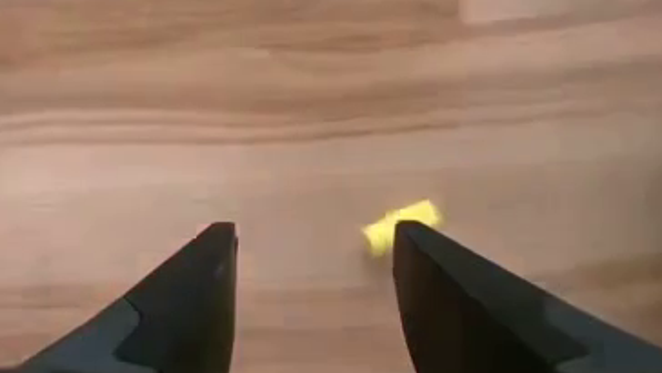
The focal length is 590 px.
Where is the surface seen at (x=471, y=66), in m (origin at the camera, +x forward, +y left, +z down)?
(0.187, -0.043, -0.038)

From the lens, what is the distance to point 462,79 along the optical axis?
0.19m

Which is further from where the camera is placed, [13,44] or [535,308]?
[13,44]

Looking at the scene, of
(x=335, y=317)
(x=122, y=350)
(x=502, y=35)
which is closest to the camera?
(x=122, y=350)

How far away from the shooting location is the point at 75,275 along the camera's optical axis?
8.36 inches

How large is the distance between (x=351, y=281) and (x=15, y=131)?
0.13 meters

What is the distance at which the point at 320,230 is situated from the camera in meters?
0.20

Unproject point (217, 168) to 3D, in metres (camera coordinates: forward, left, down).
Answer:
(0.201, 0.040, -0.006)

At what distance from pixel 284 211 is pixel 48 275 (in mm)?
95

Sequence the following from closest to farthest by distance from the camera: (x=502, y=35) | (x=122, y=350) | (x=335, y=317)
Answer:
(x=122, y=350), (x=502, y=35), (x=335, y=317)

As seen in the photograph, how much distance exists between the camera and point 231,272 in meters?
0.09

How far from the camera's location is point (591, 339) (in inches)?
2.68

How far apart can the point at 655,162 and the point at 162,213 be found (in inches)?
6.24

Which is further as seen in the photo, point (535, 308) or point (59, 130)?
point (59, 130)

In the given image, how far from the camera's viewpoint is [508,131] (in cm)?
19.0

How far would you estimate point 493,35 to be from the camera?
0.18 metres

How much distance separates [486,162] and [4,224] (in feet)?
0.57

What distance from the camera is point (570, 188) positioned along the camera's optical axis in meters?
0.19

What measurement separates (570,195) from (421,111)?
0.05 meters

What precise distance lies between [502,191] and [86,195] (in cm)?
14.3

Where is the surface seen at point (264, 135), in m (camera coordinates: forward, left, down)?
(0.197, 0.023, -0.017)

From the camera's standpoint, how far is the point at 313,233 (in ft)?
0.66

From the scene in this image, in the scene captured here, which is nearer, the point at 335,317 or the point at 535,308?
the point at 535,308
